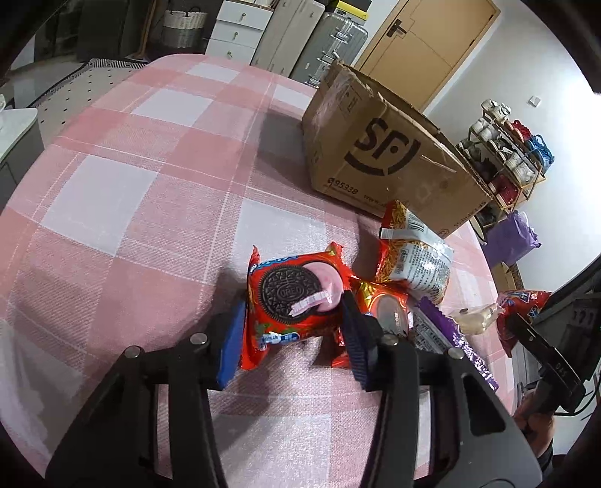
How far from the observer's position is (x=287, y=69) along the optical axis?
1.364 meters

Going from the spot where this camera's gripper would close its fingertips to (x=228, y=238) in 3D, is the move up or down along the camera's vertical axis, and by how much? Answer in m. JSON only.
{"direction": "up", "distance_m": 0.033}

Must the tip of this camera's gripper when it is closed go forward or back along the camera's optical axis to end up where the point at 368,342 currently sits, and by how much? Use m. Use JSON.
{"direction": "back", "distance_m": 0.052}

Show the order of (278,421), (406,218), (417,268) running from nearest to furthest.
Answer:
(278,421)
(417,268)
(406,218)

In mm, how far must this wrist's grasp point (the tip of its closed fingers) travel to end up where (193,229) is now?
81

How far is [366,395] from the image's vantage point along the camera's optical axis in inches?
5.09

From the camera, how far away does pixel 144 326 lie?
0.329ft

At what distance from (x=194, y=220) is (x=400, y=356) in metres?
0.145

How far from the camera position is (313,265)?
123 mm

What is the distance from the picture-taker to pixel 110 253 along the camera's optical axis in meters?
0.110

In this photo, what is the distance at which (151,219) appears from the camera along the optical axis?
0.135 metres

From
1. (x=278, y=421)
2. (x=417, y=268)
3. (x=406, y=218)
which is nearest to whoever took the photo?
(x=278, y=421)

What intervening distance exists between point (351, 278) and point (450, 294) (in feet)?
0.594

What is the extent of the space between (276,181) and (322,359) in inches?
6.00

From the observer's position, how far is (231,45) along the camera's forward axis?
1.166 m

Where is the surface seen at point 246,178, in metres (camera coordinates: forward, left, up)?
(0.193, 0.043, 0.049)

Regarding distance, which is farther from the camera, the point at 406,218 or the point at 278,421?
the point at 406,218

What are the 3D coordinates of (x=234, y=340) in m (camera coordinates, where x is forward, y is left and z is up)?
(0.085, 0.025, -0.043)

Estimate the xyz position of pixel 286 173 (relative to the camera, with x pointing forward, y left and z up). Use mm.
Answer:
(219, 9, 61)

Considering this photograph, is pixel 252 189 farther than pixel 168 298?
Yes

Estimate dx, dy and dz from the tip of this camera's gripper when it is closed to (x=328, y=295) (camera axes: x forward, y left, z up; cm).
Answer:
(-1.8, -1.7, 0.5)

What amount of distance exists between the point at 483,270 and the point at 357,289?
14.67 inches

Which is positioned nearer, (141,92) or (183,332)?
(183,332)

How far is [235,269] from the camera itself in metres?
0.145

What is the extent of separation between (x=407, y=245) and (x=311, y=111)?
192mm

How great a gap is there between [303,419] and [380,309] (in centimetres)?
8.8

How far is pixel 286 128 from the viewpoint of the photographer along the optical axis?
0.269m
